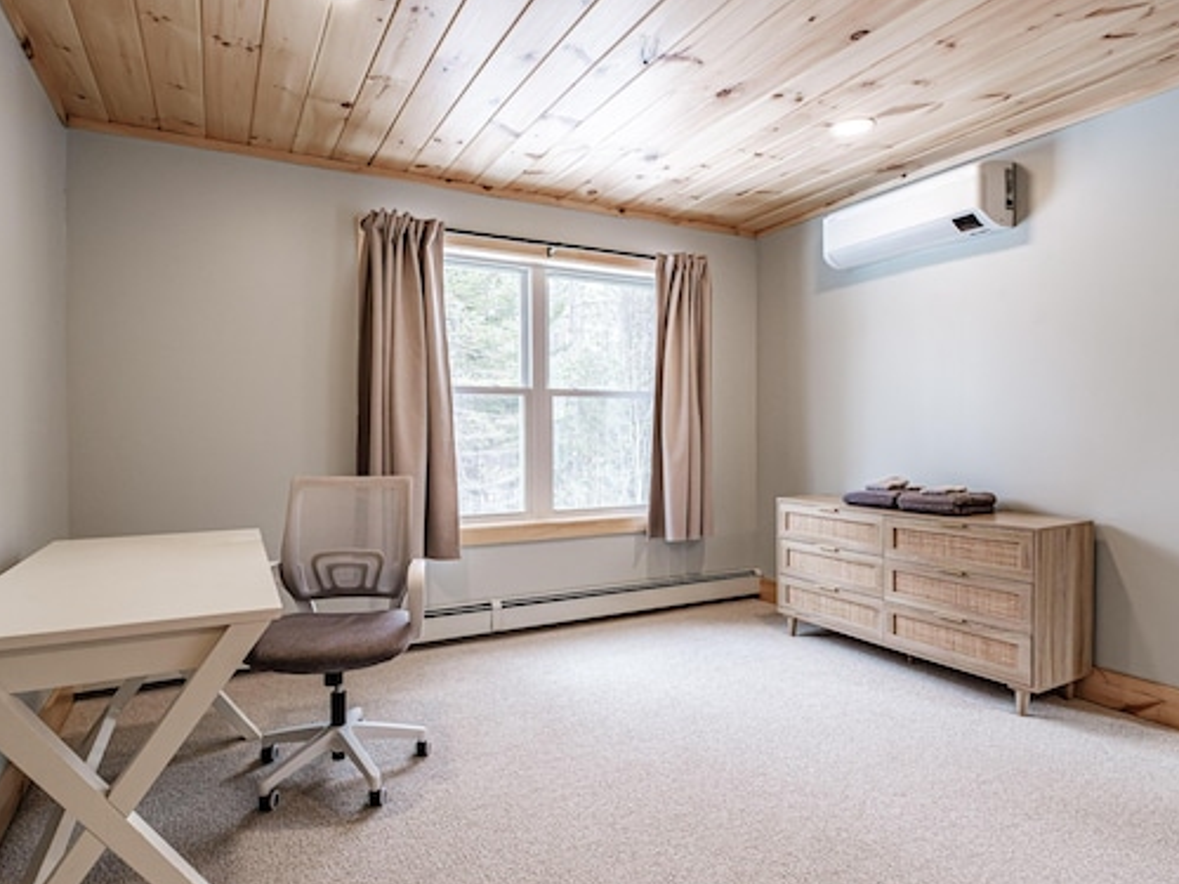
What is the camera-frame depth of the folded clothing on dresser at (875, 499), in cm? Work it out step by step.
Edges: (842, 497), (897, 499)
Actual size across the view ≈ 25.8 cm
Size in the image = √((897 - 842)² + (499 - 497)²) = 55 px
Focal length ≈ 710 px
Depth = focal length · actual size / size in the image = 710 · 25.8 / 55 = 333.1 cm
